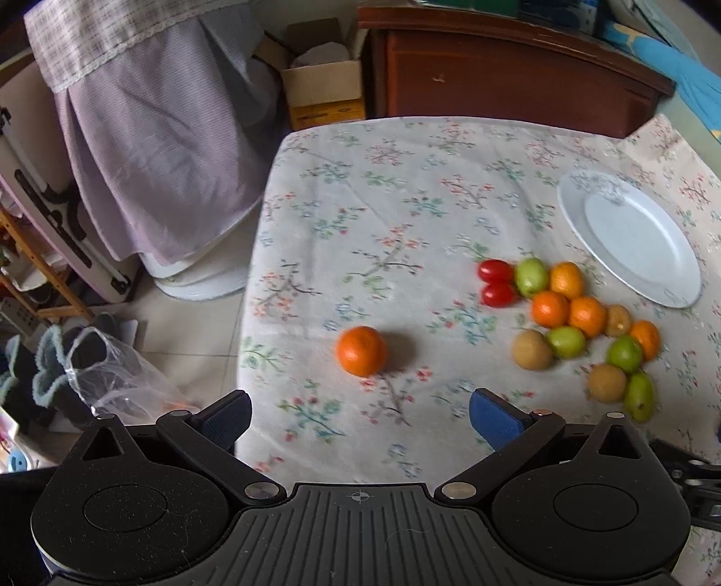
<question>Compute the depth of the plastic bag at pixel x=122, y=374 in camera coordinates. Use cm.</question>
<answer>Somewhere near 43.2 cm.</answer>
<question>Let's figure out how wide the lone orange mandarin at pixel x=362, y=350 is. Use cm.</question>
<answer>3.3 cm, roughly.</answer>
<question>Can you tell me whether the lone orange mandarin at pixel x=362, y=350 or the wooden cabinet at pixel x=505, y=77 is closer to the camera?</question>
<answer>That's the lone orange mandarin.</answer>
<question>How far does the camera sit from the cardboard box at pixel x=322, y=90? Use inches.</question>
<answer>The depth is 17.8 in.</answer>
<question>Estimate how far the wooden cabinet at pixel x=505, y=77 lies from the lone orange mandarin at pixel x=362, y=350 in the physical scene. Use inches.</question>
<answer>It's about 15.5 in.</answer>
